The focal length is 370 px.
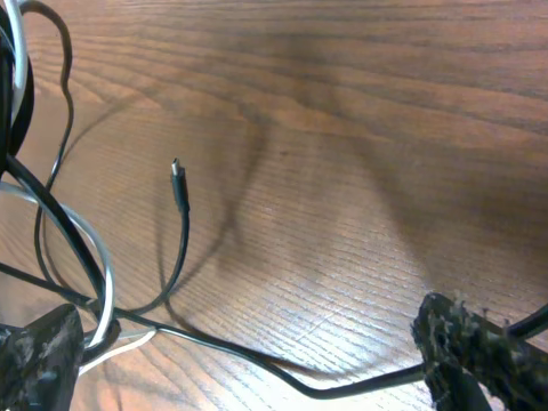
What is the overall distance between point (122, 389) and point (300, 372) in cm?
13.7

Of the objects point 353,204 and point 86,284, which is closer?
point 353,204

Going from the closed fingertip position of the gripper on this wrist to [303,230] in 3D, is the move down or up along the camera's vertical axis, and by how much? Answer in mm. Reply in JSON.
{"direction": "up", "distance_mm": 21}

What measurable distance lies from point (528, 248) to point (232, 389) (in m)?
0.162

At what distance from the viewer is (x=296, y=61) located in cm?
24.0

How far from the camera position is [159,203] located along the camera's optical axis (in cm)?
27.1

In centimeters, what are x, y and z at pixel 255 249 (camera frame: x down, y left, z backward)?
(2.6, 1.2, -22.3)

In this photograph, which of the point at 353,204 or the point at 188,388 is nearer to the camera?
the point at 353,204

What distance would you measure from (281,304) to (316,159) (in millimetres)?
85

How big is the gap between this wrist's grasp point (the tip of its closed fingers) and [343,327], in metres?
0.107

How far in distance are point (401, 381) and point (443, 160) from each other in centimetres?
10.5

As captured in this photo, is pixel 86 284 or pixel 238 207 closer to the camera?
pixel 238 207

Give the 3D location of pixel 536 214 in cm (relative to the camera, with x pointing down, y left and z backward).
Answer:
(0.4, -10.9, -16.3)

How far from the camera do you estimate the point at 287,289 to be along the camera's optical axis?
0.208 metres

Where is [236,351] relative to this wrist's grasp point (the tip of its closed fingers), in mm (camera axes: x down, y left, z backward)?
(50, 13, -119)

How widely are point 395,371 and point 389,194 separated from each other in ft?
0.274

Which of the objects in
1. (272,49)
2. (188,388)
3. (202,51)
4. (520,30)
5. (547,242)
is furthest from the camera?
(202,51)

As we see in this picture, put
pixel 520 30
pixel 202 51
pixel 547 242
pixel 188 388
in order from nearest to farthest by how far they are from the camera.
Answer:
pixel 547 242 → pixel 520 30 → pixel 188 388 → pixel 202 51

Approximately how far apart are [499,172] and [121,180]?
259 mm

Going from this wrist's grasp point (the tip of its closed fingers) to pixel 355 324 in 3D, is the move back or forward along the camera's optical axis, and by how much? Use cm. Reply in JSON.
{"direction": "forward", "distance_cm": 9.2}

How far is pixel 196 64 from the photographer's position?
285mm

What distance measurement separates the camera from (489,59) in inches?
7.30

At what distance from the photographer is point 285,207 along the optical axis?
220 millimetres

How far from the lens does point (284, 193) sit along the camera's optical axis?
0.729 ft

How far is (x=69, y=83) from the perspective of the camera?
37.9cm

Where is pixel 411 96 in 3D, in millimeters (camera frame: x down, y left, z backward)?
(-57, -71, -199)

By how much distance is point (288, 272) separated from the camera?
0.210 m
